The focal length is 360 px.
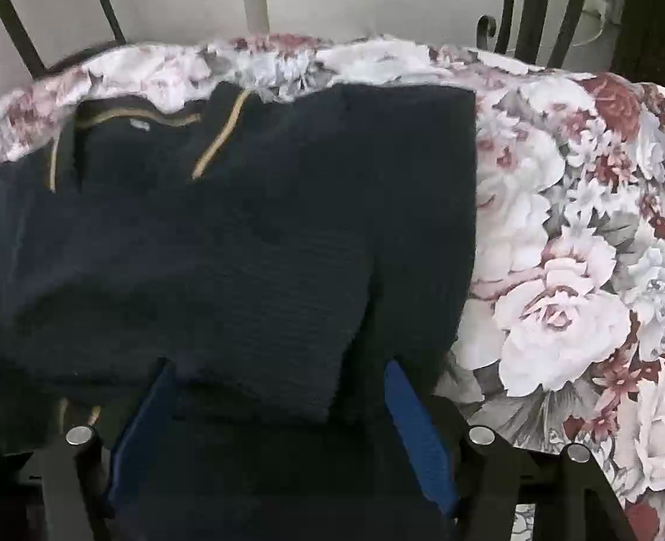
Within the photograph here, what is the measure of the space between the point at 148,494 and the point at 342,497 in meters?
0.080

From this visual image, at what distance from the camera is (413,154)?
155 mm

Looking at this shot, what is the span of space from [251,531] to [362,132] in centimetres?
17.9

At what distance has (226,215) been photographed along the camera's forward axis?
0.163 m

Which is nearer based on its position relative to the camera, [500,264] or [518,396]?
[518,396]

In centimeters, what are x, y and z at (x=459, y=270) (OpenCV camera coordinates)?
(5.2, 0.0, 14.3)

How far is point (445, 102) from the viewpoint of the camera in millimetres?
158

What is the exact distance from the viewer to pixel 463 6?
492mm

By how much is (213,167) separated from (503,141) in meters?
0.152

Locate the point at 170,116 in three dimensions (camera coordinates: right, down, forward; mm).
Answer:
(-107, -105, 212)

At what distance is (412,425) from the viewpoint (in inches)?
3.49

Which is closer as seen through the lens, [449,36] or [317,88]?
[317,88]

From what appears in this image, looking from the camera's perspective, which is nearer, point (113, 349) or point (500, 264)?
point (113, 349)

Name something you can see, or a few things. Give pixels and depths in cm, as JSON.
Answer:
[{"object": "floral bedspread", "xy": [575, 281], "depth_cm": 16.2}, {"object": "navy polo shirt", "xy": [185, 245], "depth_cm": 15.9}]

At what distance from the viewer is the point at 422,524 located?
11.1cm

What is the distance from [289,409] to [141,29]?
77.5 cm

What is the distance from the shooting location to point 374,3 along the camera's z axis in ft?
1.669

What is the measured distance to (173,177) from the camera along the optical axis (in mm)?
174
